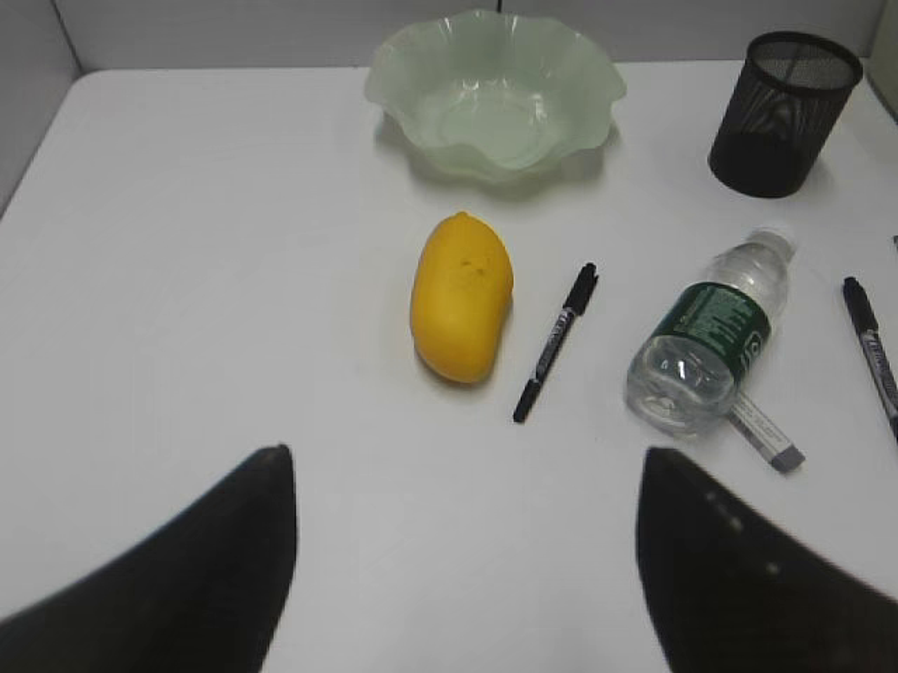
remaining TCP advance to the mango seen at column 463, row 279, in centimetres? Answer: Roughly 30.9 cm.
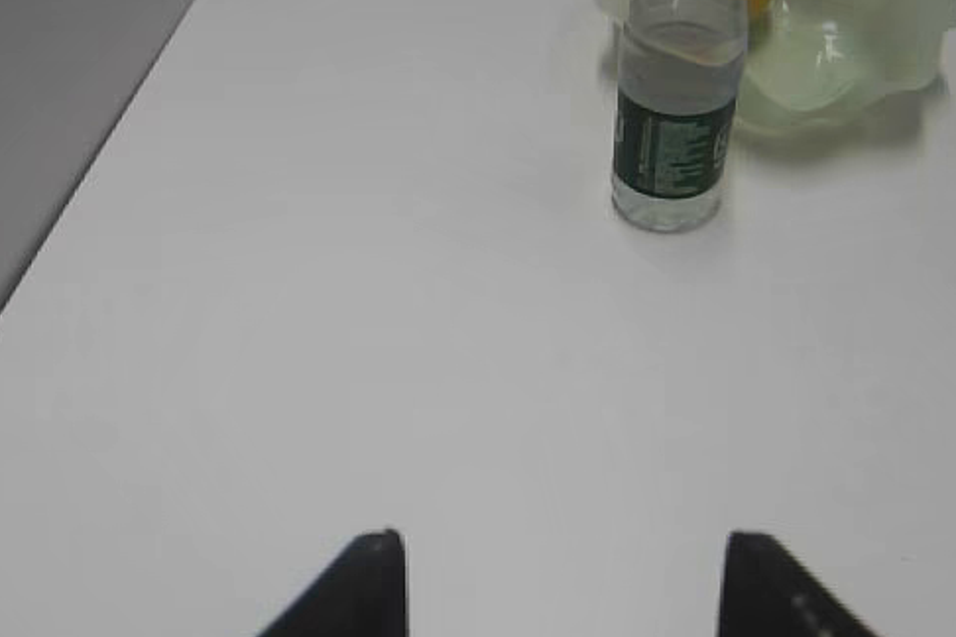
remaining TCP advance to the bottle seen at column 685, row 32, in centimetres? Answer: Roughly 35.7 cm.
